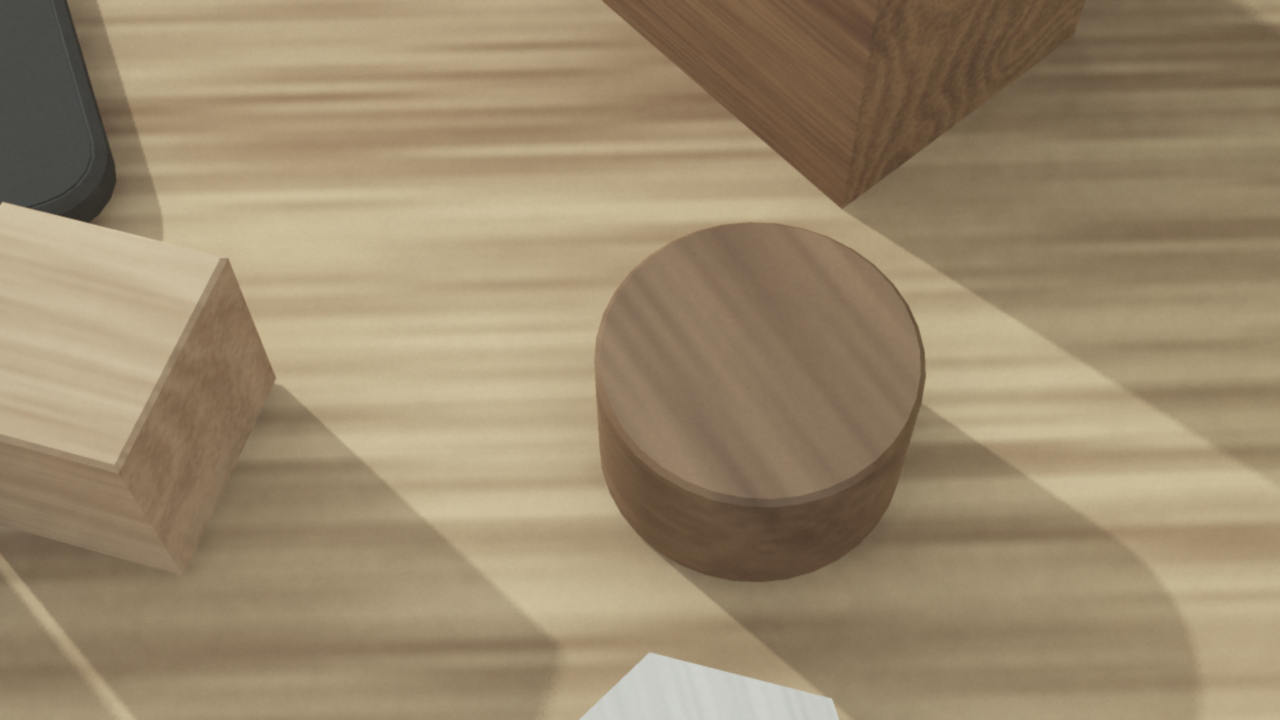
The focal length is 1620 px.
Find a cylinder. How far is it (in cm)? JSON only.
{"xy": [756, 399], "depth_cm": 20.5}
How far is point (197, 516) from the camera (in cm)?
22.0
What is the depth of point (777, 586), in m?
0.219
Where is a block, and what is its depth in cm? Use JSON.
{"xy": [120, 386], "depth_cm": 19.9}
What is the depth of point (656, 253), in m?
0.217
